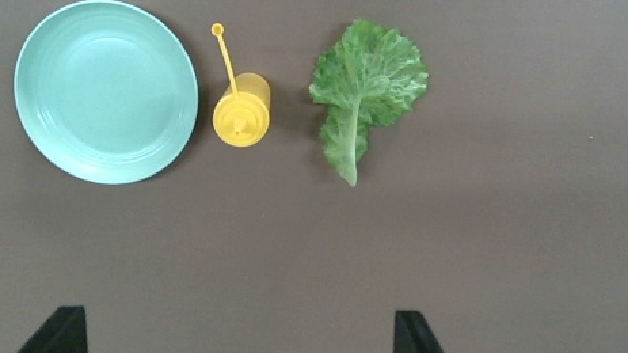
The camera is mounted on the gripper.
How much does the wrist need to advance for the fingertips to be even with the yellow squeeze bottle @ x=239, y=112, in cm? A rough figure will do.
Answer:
28 centimetres
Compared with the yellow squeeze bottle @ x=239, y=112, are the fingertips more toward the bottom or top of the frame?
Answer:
Bottom
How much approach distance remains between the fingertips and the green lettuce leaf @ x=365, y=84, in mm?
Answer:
403 millimetres
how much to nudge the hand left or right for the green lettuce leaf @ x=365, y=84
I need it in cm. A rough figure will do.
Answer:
Right by 11 centimetres
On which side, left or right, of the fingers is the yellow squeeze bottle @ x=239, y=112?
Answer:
Left
